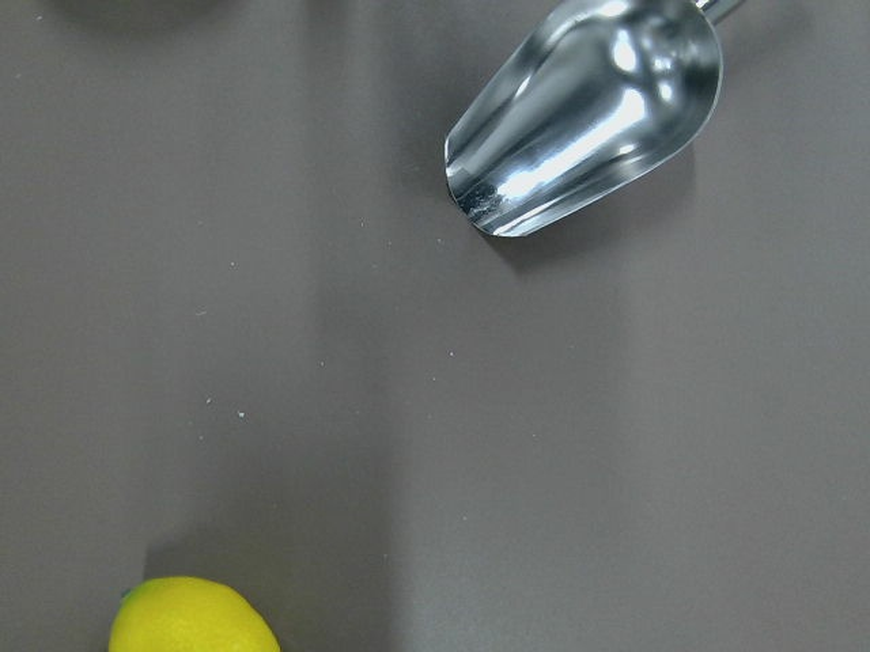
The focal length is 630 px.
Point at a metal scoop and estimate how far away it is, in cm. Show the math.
Location: (608, 88)
Edges: (531, 31), (657, 165)
Apparent size = √((657 - 531)² + (165 - 31)²) = 184 px
True size ≈ 9.4 cm
Depth = focal length × true size / apparent size = 630 × 9.4 / 184 = 32.2 cm
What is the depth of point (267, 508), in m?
0.34
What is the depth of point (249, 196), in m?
0.35
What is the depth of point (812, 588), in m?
0.32
